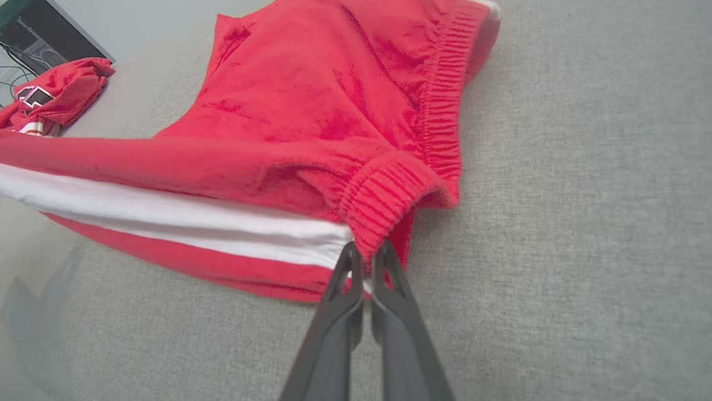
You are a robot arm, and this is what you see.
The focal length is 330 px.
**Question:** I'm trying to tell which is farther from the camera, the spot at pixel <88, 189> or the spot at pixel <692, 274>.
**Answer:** the spot at pixel <88, 189>

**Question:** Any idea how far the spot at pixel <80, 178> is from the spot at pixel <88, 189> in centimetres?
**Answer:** roughly 0.9 centimeters

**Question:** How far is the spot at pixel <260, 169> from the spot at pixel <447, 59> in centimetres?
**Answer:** roughly 10.2 centimeters

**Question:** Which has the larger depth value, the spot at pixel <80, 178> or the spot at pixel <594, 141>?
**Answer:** the spot at pixel <80, 178>

